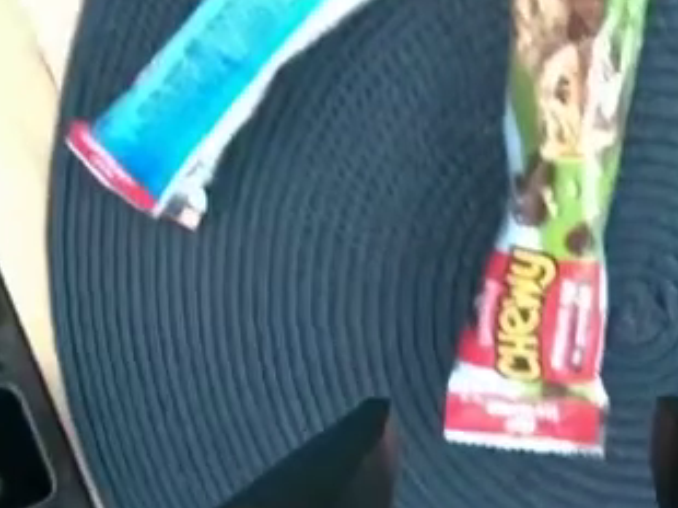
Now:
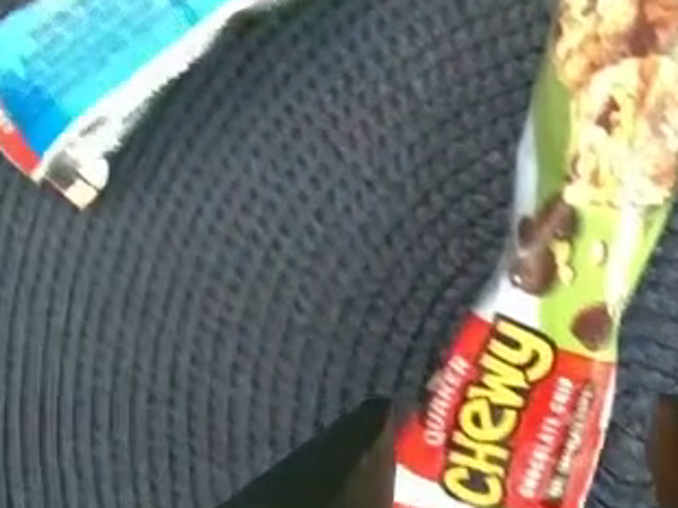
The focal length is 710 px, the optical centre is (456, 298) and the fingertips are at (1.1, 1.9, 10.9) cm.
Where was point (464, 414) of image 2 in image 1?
[503, 319]
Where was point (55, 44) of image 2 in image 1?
[156, 115]
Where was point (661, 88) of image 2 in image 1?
[597, 61]
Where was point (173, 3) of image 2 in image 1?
[233, 67]
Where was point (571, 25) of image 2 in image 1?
[524, 25]
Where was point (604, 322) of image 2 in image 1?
[586, 237]
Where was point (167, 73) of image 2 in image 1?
[238, 119]
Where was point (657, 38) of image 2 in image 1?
[586, 25]
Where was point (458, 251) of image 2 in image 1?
[475, 203]
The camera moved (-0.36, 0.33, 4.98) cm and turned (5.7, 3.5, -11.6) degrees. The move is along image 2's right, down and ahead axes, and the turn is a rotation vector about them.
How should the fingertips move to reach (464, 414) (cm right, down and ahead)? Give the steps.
In image 1: (503, 319)
Lens distortion: small, but the shift is too small to rely on once the turn is undone
Depth ≈ 12.1 cm
Right of the camera = (x - centre x) · depth / focal length = (464 - 456) · 12.1 / 710 = 0.1 cm
Down from the camera = (y - centre y) · depth / focal length = (414 - 298) · 12.1 / 710 = 2.0 cm
Offset = (right, down, depth) - fingertips = (0.1, 2.0, 12.1) - (1.1, 1.9, 10.9) = (-1.0, 0.1, 1.2) cm
Would closing now pinch that exact spot? maybe
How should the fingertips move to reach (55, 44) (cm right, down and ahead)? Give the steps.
In image 1: (156, 115)
Lens distortion: small
Corrected for the turn = (156, 115) rotated by (-5.7, -3.5, 11.6) degrees = (148, 124)
Parallax in x = 148 - 55 = 93 px
Pixels from centre = 148 - 456 = -308 px
Depth = (focal length · move right - pixels from centre · move ahead) / parallax = (710 · (-0.36) - (-308) · 4.98) / 93 = (-255.6 - (-1533.84)) / 93 = 1278.24 / 93 = 13.7 cm
Right of the camera = (x - centre x) · depth / focal length = (55 - 456) · 13.7 / 710 = -7.7 cm
Down from the camera = (y - centre y) · depth / focal length = (44 - 298) · 13.7 / 710 = -4.9 cm
Offset = (right, down, depth) - fingertips = (-7.7, -4.9, 13.7) - (1.1, 1.9, 10.9) = (-8.8, -6.8, 2.8) cm
Would closing now pinch that exact spot? no
